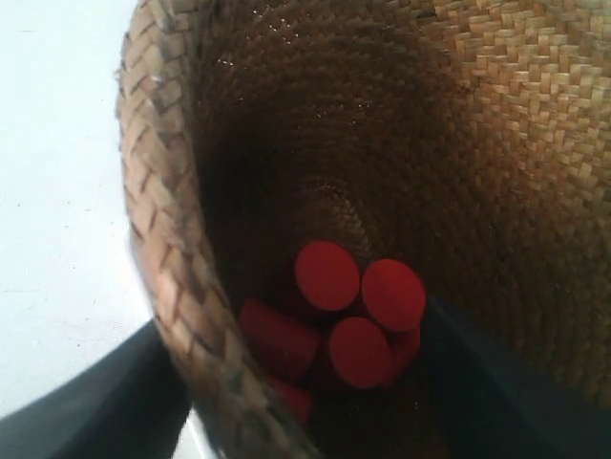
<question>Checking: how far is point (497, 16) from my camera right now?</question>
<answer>About 0.242 meters.</answer>
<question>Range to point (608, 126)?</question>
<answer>About 0.242 meters.</answer>
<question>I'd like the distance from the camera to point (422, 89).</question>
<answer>About 0.287 meters.</answer>
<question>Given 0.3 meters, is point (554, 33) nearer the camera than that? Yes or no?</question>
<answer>Yes.</answer>
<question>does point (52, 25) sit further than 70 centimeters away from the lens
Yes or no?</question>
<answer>No.</answer>
